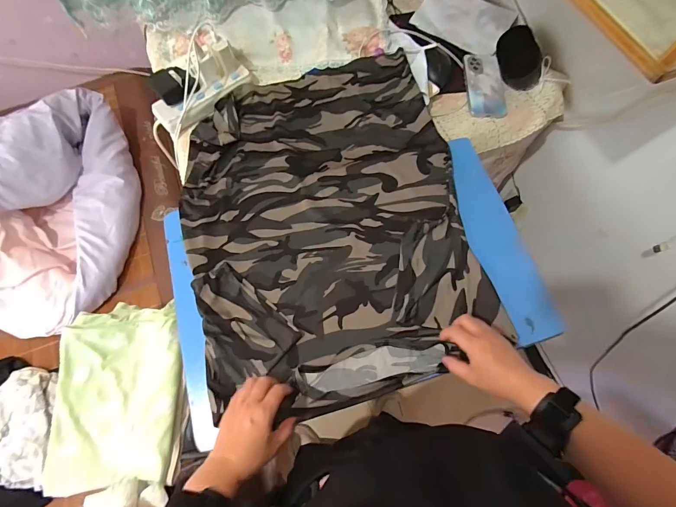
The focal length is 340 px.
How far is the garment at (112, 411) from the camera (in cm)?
65.2
